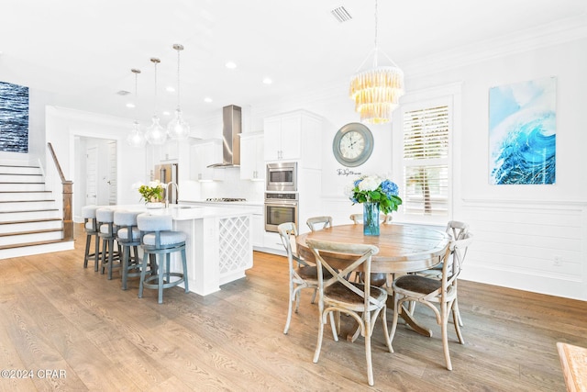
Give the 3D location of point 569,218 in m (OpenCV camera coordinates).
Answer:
(3.02, 0.24, 3.14)

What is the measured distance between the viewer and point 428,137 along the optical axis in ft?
13.1

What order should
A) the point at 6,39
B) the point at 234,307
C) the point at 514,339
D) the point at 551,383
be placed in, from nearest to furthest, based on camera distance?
the point at 551,383, the point at 514,339, the point at 234,307, the point at 6,39

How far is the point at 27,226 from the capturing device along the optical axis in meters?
5.34

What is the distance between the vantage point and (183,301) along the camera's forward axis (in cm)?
303

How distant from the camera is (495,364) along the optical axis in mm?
1949

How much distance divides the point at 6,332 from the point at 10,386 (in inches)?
34.8

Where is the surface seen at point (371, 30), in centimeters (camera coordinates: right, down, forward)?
(89, -187, 324)

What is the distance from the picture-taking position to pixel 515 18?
3031 mm

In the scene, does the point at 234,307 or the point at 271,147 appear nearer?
the point at 234,307

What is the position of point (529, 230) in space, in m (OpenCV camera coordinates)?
(2.77, 0.41, 3.35)

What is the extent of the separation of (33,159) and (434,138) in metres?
8.38

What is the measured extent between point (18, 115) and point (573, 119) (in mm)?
9734

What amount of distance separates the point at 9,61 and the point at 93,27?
6.74 ft

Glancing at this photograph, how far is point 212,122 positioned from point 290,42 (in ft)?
13.3

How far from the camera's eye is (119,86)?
512 centimetres

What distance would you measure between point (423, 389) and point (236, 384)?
3.71 ft

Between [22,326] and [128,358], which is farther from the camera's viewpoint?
[22,326]

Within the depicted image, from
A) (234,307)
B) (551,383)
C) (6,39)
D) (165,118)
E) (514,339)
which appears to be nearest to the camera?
(551,383)

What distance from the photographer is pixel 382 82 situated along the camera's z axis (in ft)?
8.02

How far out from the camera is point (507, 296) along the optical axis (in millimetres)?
3150

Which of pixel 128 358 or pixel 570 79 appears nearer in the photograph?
pixel 128 358

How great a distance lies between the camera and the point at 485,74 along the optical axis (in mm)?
3611
